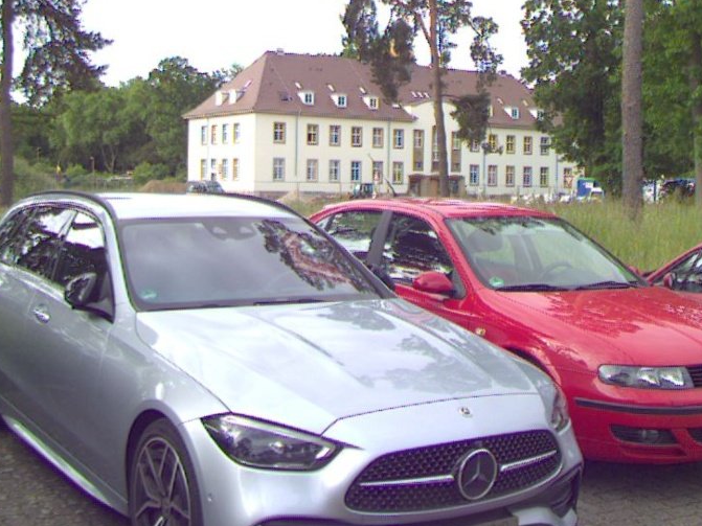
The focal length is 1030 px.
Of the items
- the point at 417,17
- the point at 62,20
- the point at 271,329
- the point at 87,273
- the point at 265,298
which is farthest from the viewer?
the point at 417,17

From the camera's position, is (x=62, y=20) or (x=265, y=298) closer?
(x=265, y=298)

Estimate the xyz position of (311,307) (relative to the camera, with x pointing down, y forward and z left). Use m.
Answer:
(0.19, 4.63, 0.18)

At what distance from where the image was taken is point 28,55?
1887 inches

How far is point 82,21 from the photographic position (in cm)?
4755

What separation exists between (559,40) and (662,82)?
2564cm

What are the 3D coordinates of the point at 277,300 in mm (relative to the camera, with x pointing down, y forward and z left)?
(168, 4960, 357)

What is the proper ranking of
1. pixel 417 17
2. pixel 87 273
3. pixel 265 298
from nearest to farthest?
pixel 265 298 → pixel 87 273 → pixel 417 17

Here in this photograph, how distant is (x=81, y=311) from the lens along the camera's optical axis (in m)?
4.87

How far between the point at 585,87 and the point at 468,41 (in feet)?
60.7

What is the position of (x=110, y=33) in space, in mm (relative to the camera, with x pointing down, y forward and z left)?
(-10850, 49731, 11934)

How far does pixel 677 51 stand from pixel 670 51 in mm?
1261

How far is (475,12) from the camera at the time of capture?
190 ft

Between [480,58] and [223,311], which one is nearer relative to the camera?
[223,311]

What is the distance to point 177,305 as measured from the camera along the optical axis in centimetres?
465

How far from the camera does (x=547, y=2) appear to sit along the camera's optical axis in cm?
7580

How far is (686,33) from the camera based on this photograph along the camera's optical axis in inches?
1825

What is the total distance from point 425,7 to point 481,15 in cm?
327

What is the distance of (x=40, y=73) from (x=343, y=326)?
155 feet

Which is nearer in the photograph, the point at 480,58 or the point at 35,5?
the point at 35,5

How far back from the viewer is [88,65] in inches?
1878

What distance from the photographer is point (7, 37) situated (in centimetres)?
4588

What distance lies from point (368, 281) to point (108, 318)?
5.03 feet
